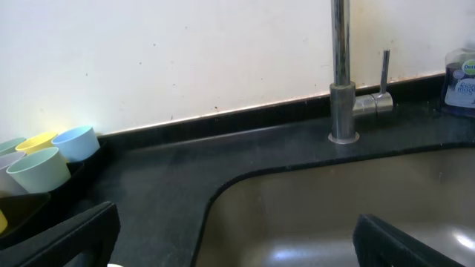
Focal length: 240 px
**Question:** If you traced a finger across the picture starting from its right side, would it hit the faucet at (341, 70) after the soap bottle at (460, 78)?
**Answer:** yes

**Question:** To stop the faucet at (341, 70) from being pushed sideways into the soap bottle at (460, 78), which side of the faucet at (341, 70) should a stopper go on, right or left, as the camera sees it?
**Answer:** right

